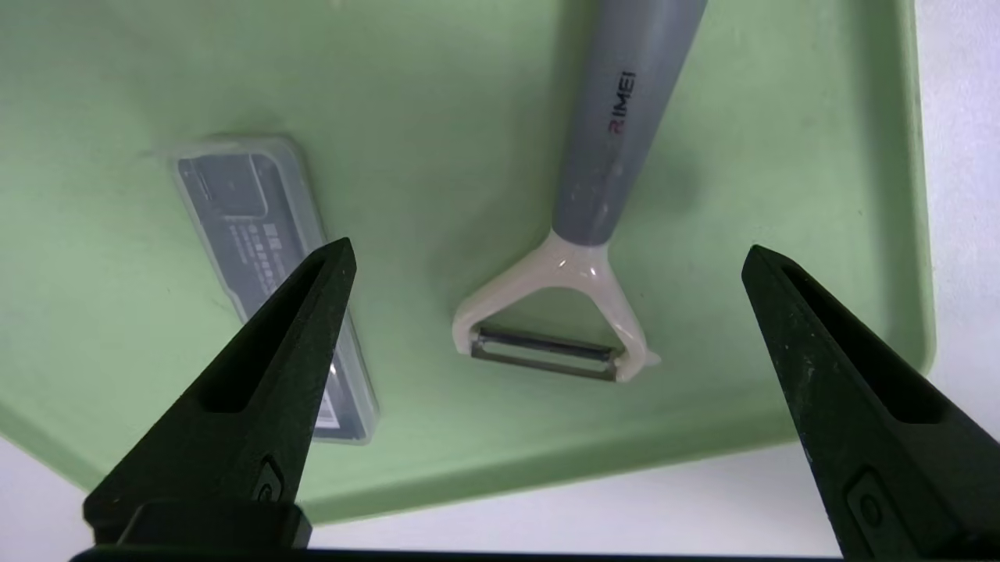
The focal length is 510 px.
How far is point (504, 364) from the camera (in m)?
0.189
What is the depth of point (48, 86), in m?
0.151
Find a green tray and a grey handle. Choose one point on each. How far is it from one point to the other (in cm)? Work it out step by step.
Green tray: at (418, 90), depth ≈ 13.6 cm
Grey handle: at (644, 33), depth ≈ 10.2 cm
Difference across the image ≈ 5.1 cm
Depth difference = 13.6 − 10.2 = 3.4 cm
Distance = √(difference across the image² + depth difference²) = √(5.1² + 3.4²) = 6.1 cm
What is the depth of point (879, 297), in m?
0.151
